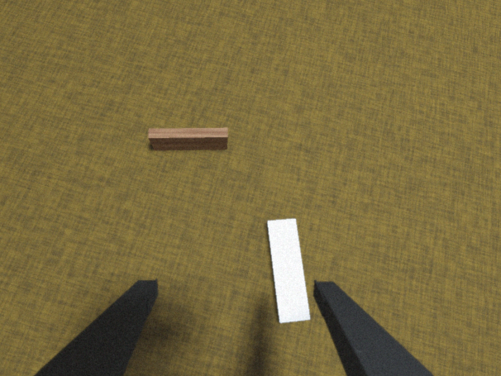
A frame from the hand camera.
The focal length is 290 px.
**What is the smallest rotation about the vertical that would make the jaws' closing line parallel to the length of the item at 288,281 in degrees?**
84 deg

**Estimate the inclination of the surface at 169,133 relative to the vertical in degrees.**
87 deg

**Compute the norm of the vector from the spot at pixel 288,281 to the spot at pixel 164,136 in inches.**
6.0 inches

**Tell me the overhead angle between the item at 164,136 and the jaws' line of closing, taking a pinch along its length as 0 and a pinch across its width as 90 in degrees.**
3 deg

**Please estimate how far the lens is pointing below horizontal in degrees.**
72 deg

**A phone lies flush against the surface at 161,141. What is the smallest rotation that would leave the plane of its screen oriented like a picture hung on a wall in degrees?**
1 deg

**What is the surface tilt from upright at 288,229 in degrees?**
90 deg

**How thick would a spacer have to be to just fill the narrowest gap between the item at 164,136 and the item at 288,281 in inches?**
3.0 inches

